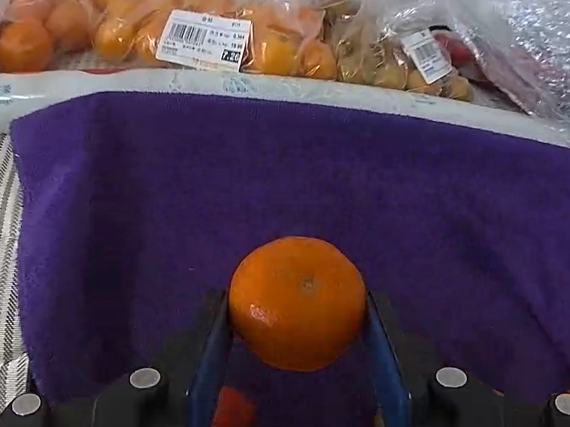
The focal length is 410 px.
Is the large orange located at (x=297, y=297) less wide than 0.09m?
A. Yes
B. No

A. Yes

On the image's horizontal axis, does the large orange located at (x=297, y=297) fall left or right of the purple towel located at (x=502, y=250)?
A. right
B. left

B. left

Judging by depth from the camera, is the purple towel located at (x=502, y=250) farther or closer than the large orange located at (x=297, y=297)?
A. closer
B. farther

B. farther

